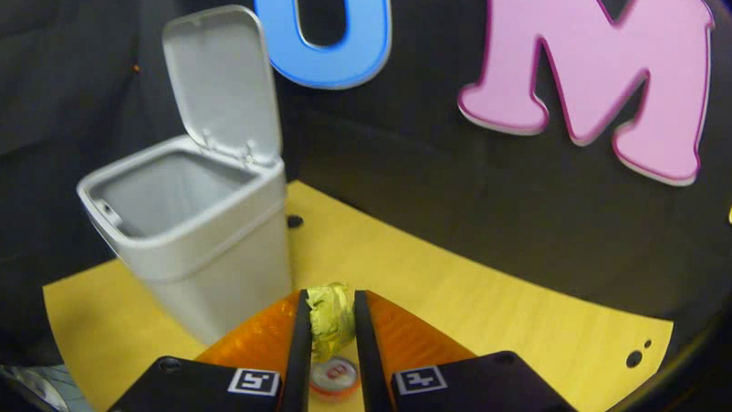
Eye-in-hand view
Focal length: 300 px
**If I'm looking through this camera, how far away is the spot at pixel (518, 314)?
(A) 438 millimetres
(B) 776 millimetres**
(A) 438 millimetres

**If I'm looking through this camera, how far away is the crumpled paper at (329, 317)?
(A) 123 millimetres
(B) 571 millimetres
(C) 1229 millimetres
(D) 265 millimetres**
(A) 123 millimetres

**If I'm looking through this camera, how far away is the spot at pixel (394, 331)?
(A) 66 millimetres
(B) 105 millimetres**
(B) 105 millimetres

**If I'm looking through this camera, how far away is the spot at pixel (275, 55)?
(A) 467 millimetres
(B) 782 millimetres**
(A) 467 millimetres

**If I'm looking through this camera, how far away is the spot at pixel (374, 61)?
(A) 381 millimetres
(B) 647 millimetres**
(A) 381 millimetres

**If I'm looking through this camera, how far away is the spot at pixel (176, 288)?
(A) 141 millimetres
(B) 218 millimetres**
(B) 218 millimetres

